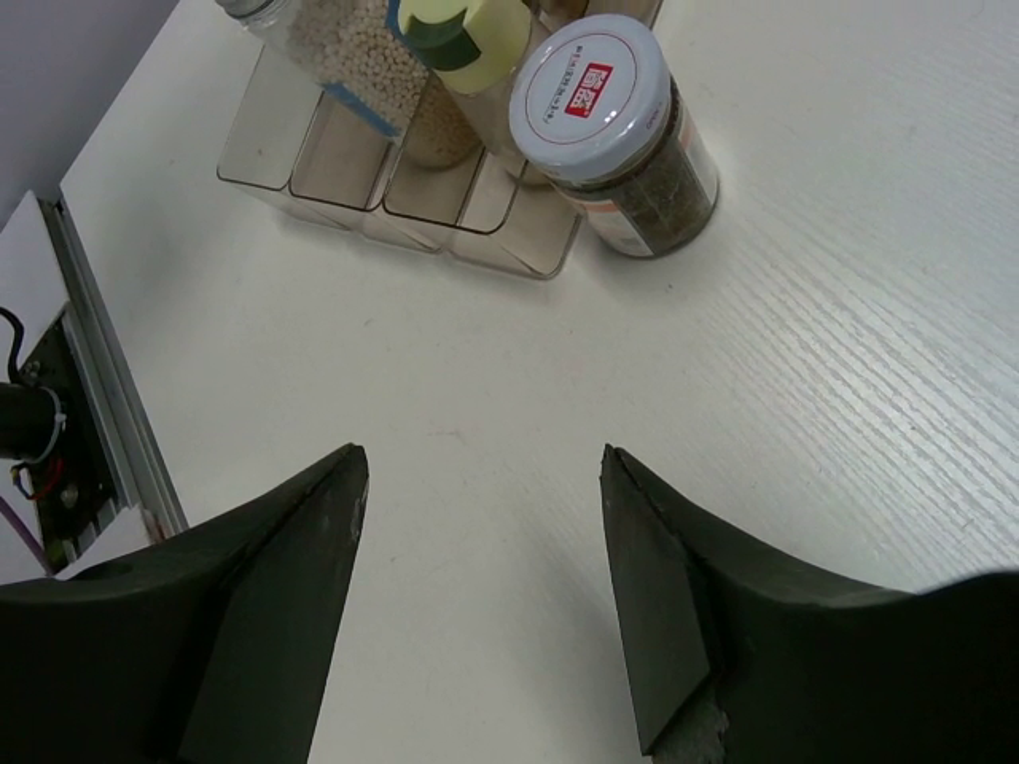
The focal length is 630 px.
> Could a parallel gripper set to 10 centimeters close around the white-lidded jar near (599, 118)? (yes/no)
yes
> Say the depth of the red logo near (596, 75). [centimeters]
About 22.4 centimeters from the camera.
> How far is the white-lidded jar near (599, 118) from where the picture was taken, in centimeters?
Close to 22.1 centimeters.
